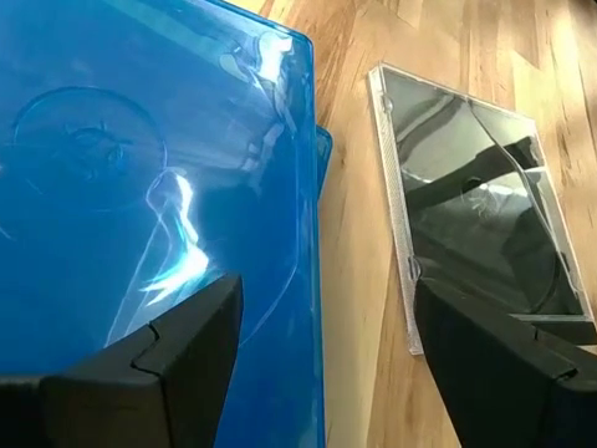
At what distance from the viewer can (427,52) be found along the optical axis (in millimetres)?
250

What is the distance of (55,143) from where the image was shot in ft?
0.392

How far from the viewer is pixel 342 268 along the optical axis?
0.162m

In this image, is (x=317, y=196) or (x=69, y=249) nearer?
(x=69, y=249)

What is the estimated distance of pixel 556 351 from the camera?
6.7 centimetres

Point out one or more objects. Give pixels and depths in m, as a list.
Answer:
- blue case (86,187): 0.120 m
- dark case (478,254): 0.198 m

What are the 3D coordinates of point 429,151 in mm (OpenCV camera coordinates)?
(69, -38, 211)

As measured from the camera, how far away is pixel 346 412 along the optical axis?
0.460 ft

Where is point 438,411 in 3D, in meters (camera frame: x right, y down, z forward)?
(0.056, 0.075, 0.158)

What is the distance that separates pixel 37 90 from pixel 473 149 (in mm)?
208

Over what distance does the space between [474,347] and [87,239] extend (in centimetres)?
10.3

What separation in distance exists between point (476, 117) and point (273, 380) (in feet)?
0.662

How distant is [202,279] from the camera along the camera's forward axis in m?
0.125

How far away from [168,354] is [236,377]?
5.9 cm

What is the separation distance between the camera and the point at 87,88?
0.429ft

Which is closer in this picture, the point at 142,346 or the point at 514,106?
the point at 142,346

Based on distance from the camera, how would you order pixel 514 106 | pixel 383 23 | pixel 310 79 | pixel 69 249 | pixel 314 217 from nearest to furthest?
1. pixel 69 249
2. pixel 314 217
3. pixel 310 79
4. pixel 383 23
5. pixel 514 106

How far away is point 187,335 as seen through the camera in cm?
7.0
